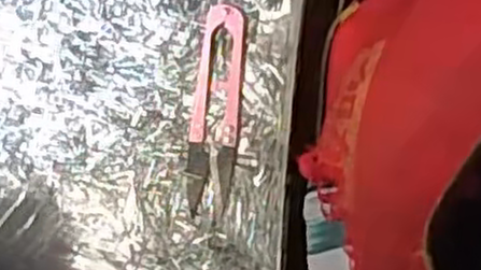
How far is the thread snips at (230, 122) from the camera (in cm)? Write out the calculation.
Endpoints: (210, 7), (195, 216)
Physical size ≈ 10.1 cm
Apparent size = sqrt((210 - 195)^2 + (216 - 7)^2) = 210 px
Focal length ≈ 800 px
Depth = focal length * physical size / apparent size = 800 * 10.1 / 210 = 38.5 cm
